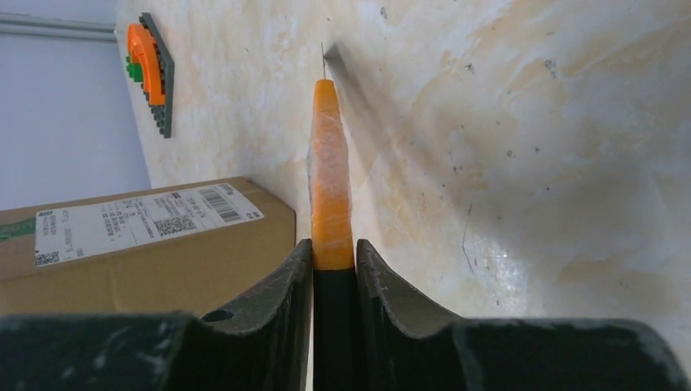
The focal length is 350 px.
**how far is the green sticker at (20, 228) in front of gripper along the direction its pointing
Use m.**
Approximately 0.042 m

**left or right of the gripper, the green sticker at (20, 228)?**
Left

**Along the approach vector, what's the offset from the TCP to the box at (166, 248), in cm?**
Approximately 3.6 cm

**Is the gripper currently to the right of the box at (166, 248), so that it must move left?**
Yes

